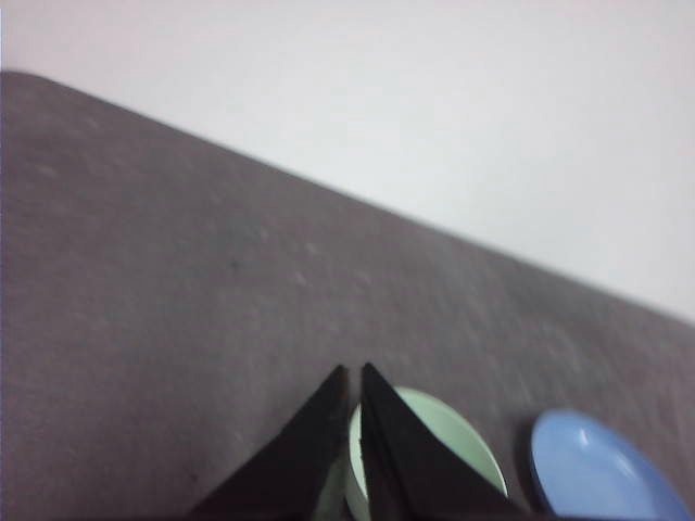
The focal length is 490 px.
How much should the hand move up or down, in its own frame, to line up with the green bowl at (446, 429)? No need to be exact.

Down: 21 centimeters.

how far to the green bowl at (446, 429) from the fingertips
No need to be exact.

About 33 centimeters.

